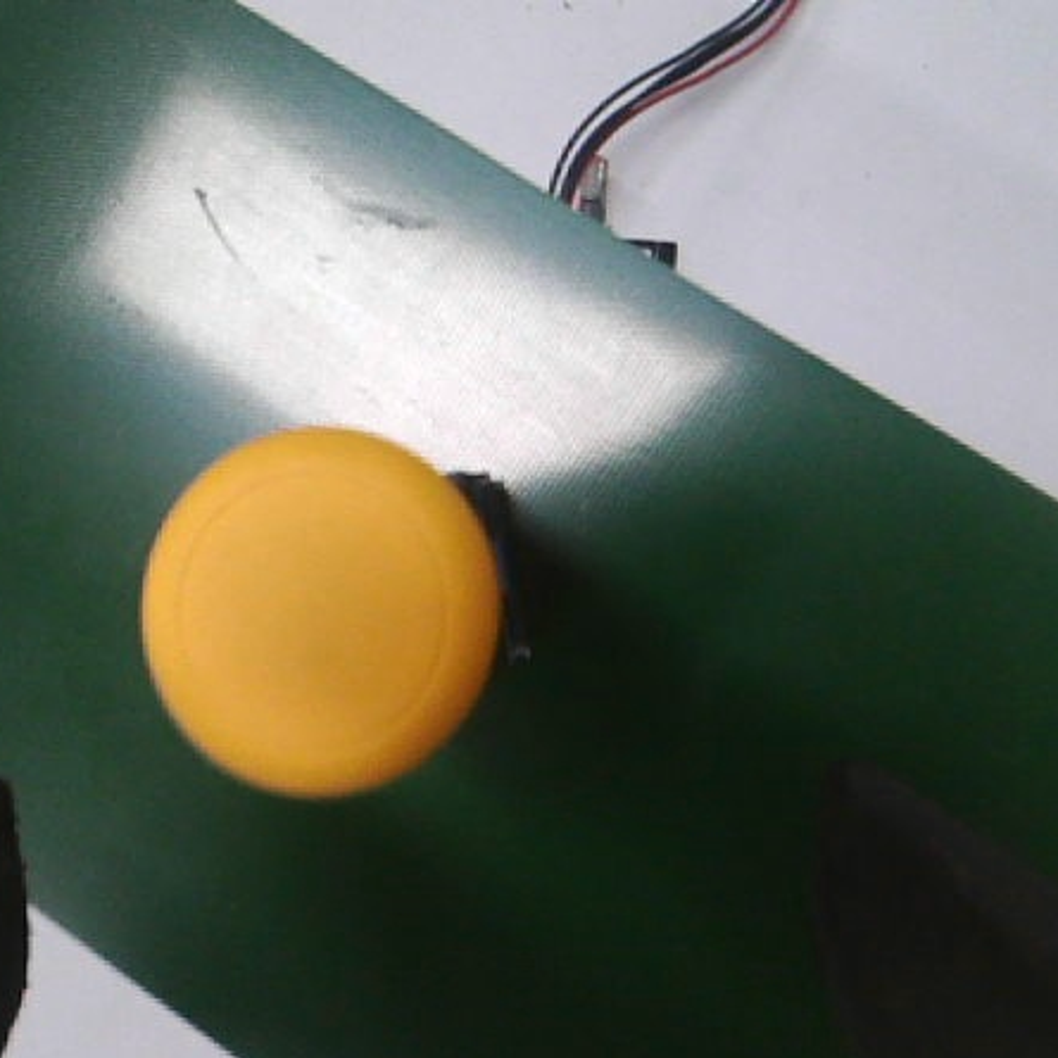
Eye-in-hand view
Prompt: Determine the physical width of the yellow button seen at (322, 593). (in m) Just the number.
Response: 0.033

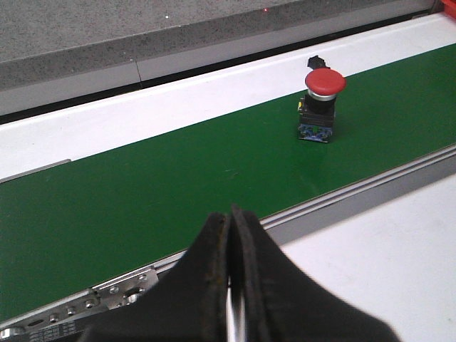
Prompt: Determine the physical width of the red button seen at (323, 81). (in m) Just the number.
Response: 0.038

